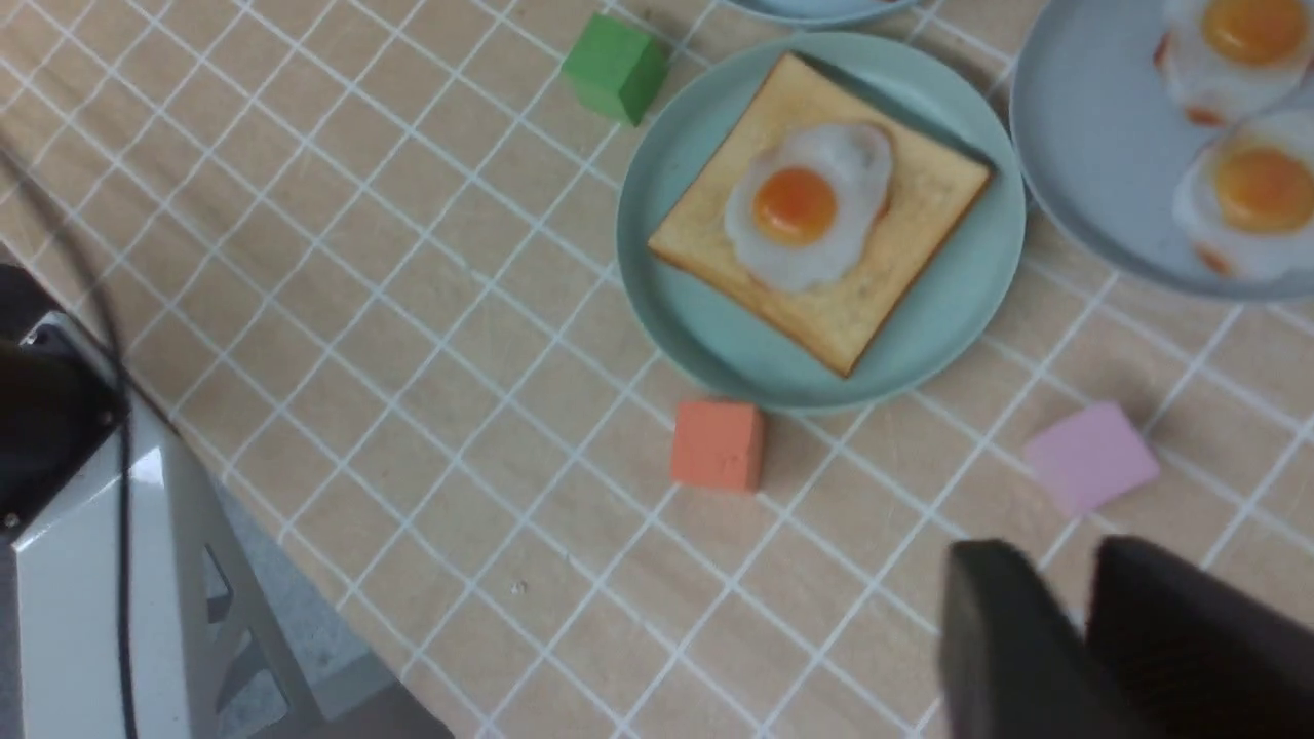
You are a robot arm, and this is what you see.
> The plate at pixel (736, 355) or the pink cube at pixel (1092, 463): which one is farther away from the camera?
The plate is the more distant one.
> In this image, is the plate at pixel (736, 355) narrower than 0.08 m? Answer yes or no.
no
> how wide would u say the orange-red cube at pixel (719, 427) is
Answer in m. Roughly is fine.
I'd say 0.04 m.
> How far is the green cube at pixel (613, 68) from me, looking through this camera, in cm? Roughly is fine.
Estimated at 45 cm.
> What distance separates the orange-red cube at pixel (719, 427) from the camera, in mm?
401 mm or so.
